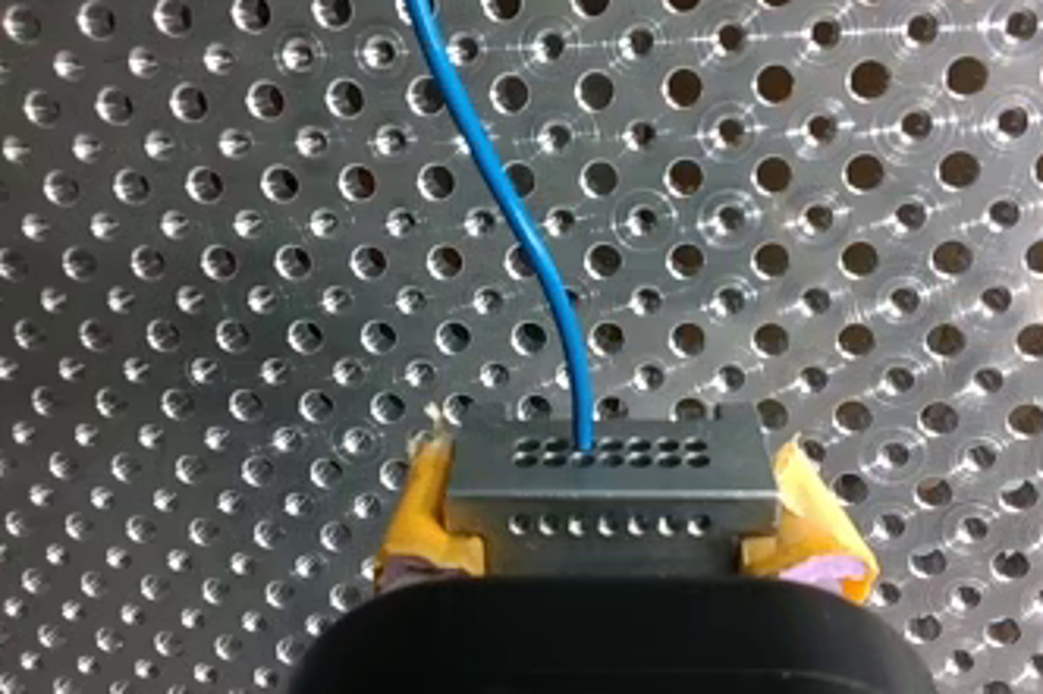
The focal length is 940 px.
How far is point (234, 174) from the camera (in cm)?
23.6
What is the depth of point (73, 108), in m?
0.237
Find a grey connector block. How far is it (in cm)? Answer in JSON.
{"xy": [642, 507], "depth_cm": 12.5}
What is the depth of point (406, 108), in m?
0.224
